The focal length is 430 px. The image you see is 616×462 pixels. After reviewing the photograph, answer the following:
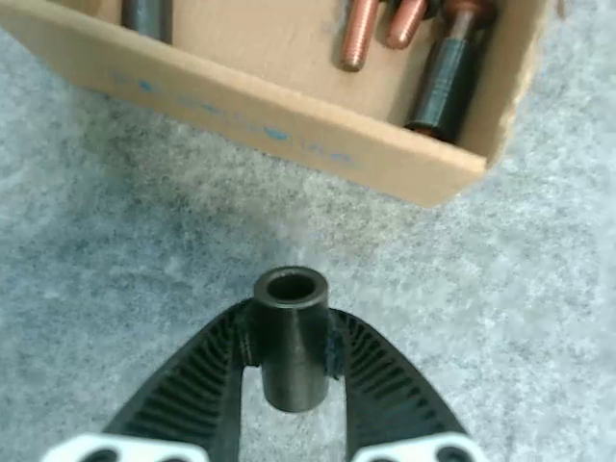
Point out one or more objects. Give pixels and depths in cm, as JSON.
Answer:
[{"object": "black sleeve", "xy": [290, 347], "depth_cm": 11.0}]

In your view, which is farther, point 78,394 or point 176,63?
point 78,394

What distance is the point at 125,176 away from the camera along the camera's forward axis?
0.165 meters

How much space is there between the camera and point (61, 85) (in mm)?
169

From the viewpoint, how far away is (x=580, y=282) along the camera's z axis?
0.164 m

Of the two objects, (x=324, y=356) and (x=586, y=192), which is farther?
(x=586, y=192)

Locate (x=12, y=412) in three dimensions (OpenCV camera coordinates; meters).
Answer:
(-0.109, 0.064, 0.153)

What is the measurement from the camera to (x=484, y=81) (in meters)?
0.148

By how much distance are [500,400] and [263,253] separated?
101mm

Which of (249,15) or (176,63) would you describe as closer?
(176,63)

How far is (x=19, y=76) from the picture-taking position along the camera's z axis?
16.8 centimetres

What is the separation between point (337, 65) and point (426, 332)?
0.108m

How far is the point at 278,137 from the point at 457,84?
6.7 centimetres

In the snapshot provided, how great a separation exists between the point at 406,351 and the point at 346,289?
0.032m

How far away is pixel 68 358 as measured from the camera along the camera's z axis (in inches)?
6.14

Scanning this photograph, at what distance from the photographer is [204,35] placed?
0.560ft

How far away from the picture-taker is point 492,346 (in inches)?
6.30

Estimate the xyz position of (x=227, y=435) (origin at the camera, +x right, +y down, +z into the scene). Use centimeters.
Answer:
(-1.8, 4.0, 8.4)
